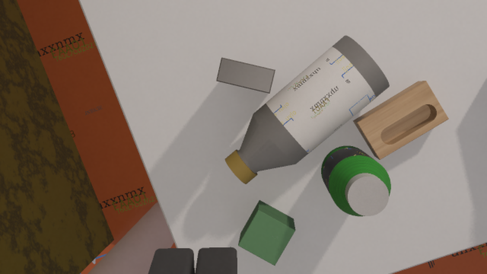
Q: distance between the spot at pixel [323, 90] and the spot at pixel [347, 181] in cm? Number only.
7.7

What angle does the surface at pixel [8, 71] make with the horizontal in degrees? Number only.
90

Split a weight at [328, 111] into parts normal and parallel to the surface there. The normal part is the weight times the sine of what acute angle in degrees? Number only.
72

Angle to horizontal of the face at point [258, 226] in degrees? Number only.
0

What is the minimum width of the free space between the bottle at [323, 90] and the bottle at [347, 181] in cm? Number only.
1.7

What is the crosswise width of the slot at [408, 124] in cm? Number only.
1.6

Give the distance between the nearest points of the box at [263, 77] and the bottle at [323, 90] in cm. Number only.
0.5

